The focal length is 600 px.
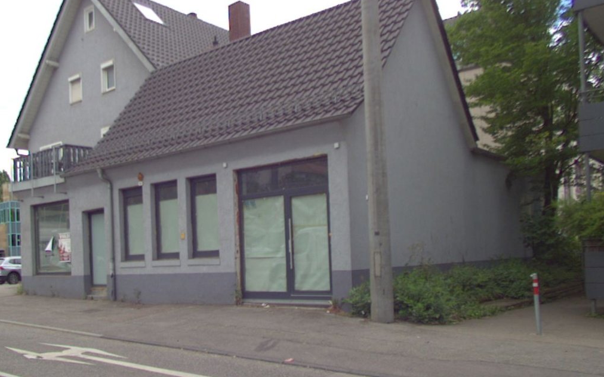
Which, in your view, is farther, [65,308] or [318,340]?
[65,308]

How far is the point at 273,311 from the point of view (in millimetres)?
12218

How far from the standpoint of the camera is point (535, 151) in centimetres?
2139

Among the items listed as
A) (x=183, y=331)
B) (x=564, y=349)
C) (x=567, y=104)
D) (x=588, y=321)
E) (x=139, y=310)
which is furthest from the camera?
(x=567, y=104)

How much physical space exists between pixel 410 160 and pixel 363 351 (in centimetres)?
620

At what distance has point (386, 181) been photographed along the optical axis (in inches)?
421

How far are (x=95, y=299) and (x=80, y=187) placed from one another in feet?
10.2

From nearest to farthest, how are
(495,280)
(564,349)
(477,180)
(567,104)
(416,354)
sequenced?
(416,354) → (564,349) → (495,280) → (477,180) → (567,104)

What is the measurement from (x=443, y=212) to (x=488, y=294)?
2.16 metres

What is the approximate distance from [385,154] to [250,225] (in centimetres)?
364

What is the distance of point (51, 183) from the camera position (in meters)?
16.5

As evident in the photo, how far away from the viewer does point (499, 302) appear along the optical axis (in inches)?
601

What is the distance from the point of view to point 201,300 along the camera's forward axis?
13315mm

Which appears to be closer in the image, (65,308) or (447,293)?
(447,293)

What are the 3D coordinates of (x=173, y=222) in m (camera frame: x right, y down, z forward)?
(-3.15, 0.78, 14.31)

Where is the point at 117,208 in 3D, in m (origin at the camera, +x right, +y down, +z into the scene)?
(-4.85, 0.48, 15.20)

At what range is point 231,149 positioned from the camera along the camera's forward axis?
12.8 metres

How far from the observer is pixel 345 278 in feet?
37.4

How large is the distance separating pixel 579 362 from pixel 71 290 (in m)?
13.0

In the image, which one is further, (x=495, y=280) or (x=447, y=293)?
(x=495, y=280)

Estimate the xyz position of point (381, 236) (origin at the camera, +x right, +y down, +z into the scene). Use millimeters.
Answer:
(1326, 811, 10561)

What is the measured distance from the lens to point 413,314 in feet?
35.2

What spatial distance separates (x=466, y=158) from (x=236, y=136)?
270 inches
